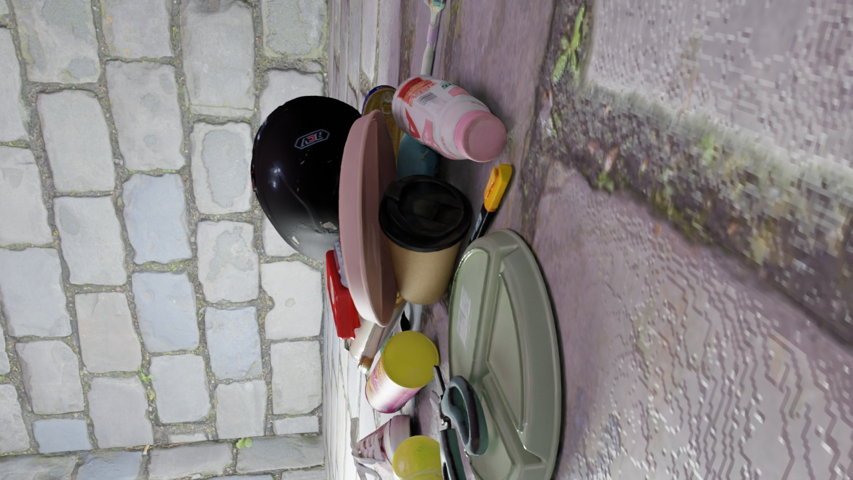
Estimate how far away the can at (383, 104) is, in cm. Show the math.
Edge pixels: (382, 85), (394, 158)
Real size parallel to the image plane ~ 11.2 cm
Apparent size = sqrt((394 - 382)**2 + (158 - 85)**2) = 74 px
Focal length ~ 610 px
Depth = focal length * real size / apparent size = 610 * 11.2 / 74 = 92.3 cm
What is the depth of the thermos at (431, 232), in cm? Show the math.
Edge pixels: (425, 175), (425, 305)
Real size parallel to the image plane ~ 13.7 cm
Apparent size = 305 - 175 = 130 px
Depth = focal length * real size / apparent size = 610 * 13.7 / 130 = 64.3 cm
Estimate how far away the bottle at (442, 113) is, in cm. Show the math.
Edge pixels: (396, 90), (502, 150)
Real size parallel to the image plane ~ 11.5 cm
Apparent size = sqrt((502 - 396)**2 + (150 - 90)**2) = 122 px
Depth = focal length * real size / apparent size = 610 * 11.5 / 122 = 57.5 cm
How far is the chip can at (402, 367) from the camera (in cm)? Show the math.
Edge pixels: (369, 404), (432, 340)
Real size parallel to the image plane ~ 12.2 cm
Apparent size = sqrt((432 - 369)**2 + (404 - 340)**2) = 90 px
Depth = focal length * real size / apparent size = 610 * 12.2 / 90 = 82.7 cm
